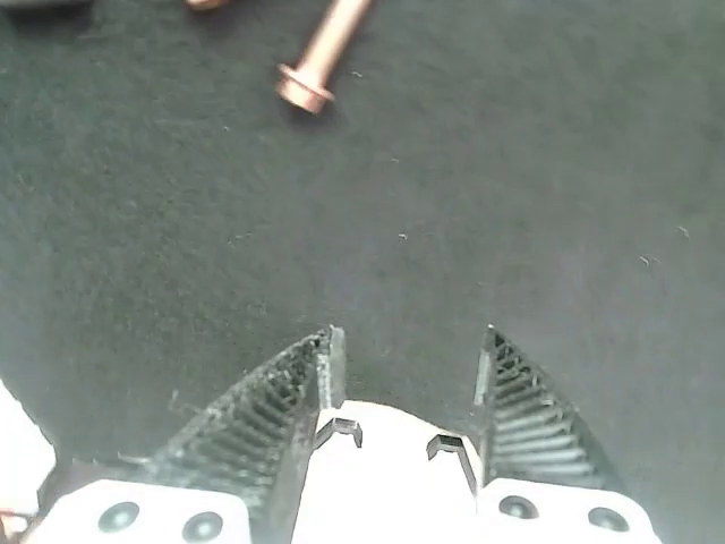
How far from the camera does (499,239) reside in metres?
0.226

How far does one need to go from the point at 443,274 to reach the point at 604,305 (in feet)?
0.244

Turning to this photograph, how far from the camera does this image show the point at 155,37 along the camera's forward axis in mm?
204

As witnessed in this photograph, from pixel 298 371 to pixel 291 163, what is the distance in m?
0.126

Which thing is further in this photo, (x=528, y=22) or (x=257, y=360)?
(x=257, y=360)

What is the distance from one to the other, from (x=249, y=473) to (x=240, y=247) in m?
0.158

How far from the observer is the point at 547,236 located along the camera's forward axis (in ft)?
0.737

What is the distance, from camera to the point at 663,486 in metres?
0.273

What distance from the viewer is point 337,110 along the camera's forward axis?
0.210 meters

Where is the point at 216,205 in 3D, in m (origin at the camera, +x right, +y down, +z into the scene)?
(-0.063, -0.026, 0.227)

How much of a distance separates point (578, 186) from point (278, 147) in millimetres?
127

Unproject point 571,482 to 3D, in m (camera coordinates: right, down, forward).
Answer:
(0.034, 0.035, 0.084)

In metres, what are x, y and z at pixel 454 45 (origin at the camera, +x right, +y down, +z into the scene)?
(0.037, -0.084, 0.199)

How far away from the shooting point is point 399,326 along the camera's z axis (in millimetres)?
245

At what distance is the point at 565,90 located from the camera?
202 mm

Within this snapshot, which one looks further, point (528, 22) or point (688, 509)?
point (688, 509)

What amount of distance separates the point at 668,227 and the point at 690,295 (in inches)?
1.39

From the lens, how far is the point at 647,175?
21.2cm

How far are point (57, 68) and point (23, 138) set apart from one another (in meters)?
0.035

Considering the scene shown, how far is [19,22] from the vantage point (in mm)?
204

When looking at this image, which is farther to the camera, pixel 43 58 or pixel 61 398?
pixel 61 398
